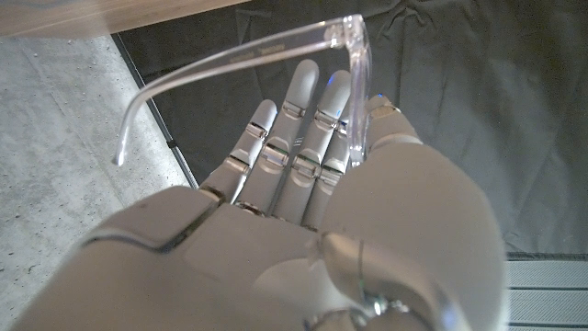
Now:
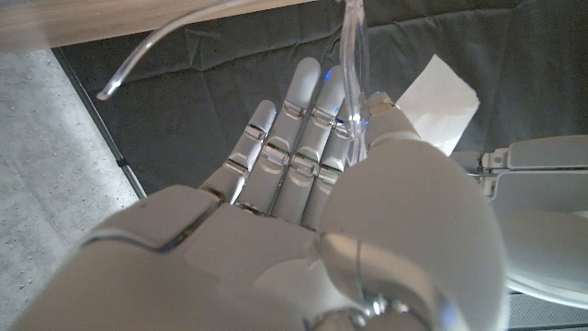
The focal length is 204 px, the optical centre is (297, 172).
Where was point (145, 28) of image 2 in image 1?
[202, 9]
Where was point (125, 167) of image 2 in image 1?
[174, 148]
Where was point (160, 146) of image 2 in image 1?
[207, 129]
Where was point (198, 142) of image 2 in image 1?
[243, 125]
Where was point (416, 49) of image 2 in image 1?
[489, 21]
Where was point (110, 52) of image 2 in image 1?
[163, 37]
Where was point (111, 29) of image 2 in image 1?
[169, 13]
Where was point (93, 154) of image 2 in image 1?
[147, 136]
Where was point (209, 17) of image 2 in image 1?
out of view
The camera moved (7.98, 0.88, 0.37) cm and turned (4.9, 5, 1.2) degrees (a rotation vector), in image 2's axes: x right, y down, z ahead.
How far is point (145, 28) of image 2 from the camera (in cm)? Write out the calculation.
In image 1: (202, 9)
Lens distortion: small, but non-square pixels can throw off triangulation
Depth by eye: about 48.5 cm
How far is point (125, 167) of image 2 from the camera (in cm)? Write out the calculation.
In image 1: (174, 148)
Lens distortion: small
With the camera's turn undone = (174, 148) rotated by (-4.9, -5, -1.2) degrees = (149, 168)
Parallax in x = 149 - 125 = 24 px
Pixels from centre = 149 - 297 = -148 px
Depth = (focal length * move right - pixels from centre * move ahead) / parallax = (204 * 7.98 - (-148) * 0.37) / 24 = (1627.92 - (-54.76)) / 24 = 1682.68 / 24 = 70.1 cm
